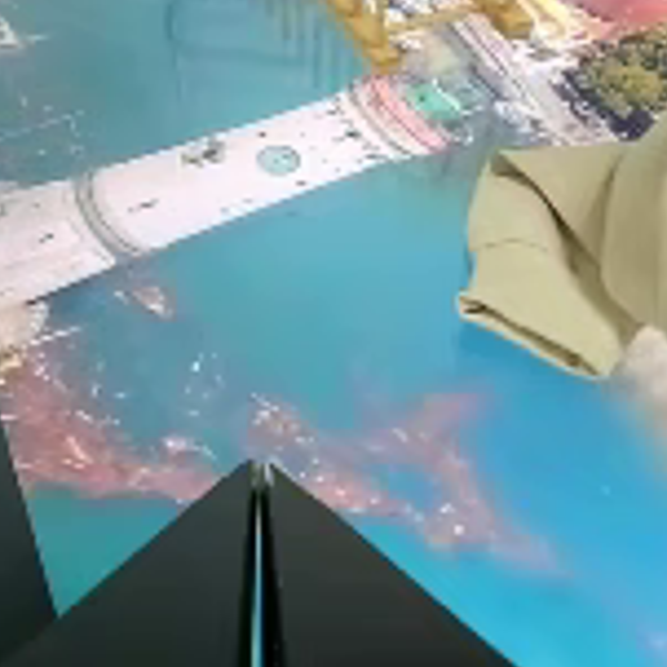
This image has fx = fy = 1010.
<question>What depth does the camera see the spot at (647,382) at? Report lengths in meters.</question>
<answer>0.586 meters</answer>
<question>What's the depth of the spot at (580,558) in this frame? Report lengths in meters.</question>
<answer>0.513 meters</answer>
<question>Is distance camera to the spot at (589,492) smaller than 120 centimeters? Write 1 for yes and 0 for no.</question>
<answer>1</answer>
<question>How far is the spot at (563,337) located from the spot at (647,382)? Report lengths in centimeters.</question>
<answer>5.2 centimeters</answer>
